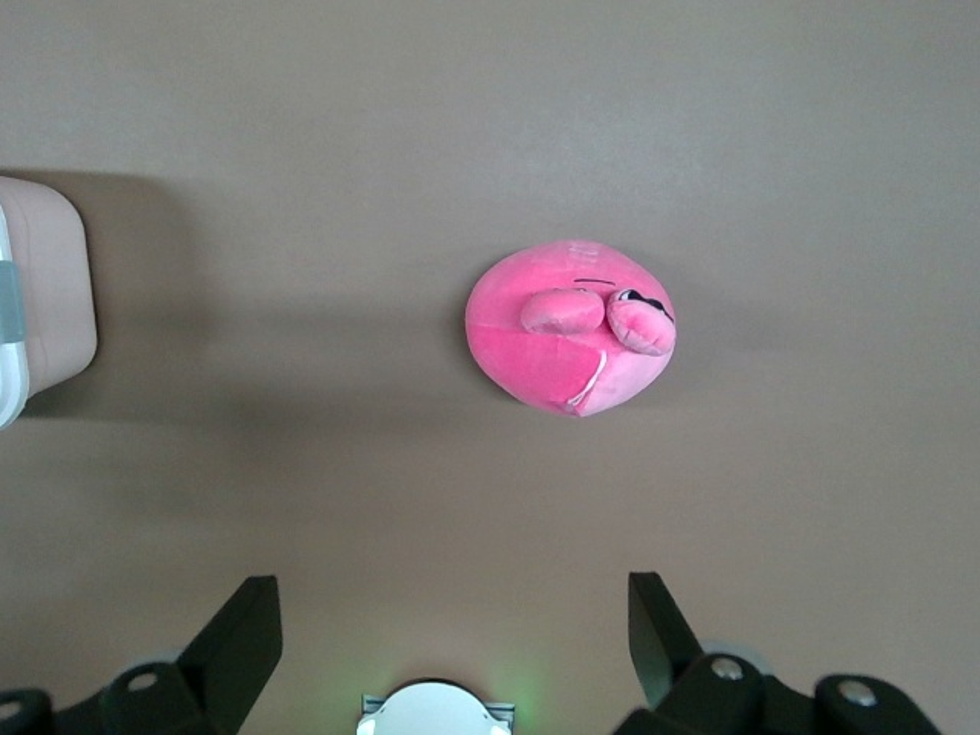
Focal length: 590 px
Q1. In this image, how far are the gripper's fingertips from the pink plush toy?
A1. Approximately 27.9cm.

